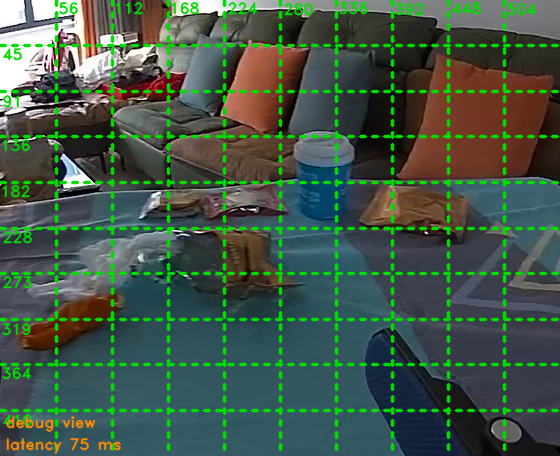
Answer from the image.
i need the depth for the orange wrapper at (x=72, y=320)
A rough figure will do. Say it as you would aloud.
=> two hundred ninety-three millimetres
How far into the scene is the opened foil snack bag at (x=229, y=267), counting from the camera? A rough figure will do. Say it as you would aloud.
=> three hundred eighteen millimetres
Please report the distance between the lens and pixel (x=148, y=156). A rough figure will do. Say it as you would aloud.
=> two thousand one hundred ten millimetres
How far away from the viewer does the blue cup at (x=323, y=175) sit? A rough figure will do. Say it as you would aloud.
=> four hundred forty-four millimetres
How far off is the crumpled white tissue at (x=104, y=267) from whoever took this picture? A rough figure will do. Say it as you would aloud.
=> three hundred twenty-seven millimetres
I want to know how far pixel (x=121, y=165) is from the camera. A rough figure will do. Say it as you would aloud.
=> two thousand six hundred fifty-five millimetres
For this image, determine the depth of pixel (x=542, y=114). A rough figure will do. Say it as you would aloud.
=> one thousand one hundred three millimetres
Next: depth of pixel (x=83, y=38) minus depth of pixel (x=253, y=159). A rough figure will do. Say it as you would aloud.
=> one thousand nine hundred twelve millimetres
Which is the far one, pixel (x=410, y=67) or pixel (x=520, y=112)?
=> pixel (x=410, y=67)
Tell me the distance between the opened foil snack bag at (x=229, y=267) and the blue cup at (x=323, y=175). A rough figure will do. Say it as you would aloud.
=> one hundred sixty-eight millimetres
